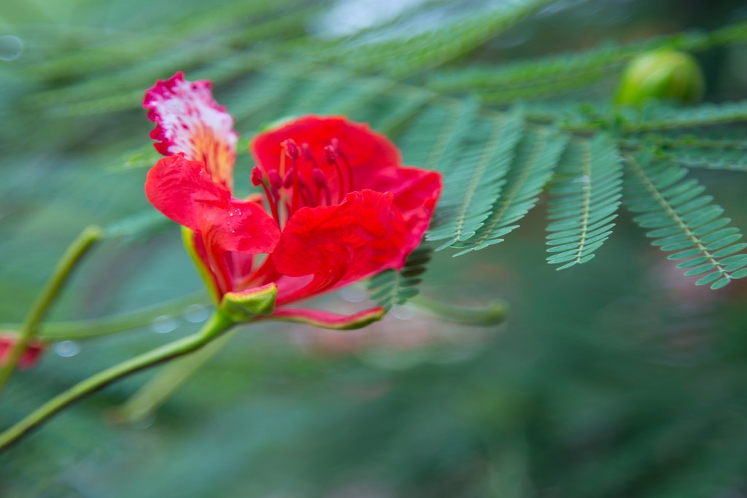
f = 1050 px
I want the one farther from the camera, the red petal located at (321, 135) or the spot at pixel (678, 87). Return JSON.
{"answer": "spot at pixel (678, 87)"}
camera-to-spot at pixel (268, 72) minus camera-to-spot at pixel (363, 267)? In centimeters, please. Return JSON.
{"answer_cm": 14.2}
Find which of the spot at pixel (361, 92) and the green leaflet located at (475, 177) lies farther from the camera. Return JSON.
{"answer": "spot at pixel (361, 92)"}
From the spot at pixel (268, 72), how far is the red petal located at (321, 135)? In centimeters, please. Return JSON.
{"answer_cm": 12.6}
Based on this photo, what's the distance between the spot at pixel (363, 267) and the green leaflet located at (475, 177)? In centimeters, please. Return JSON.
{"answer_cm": 5.3}
